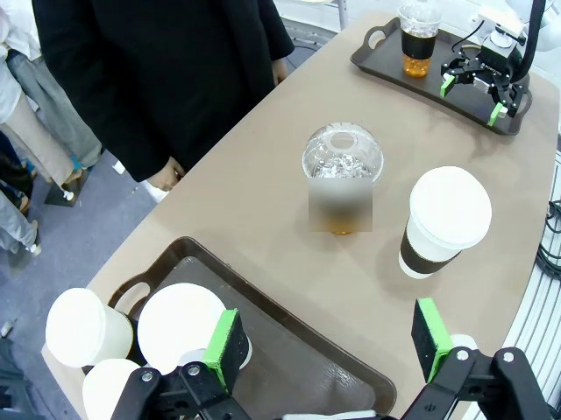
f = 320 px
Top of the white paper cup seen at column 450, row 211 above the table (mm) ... 167
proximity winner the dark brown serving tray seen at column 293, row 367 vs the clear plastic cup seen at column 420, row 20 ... dark brown serving tray
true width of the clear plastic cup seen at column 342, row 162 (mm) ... 76
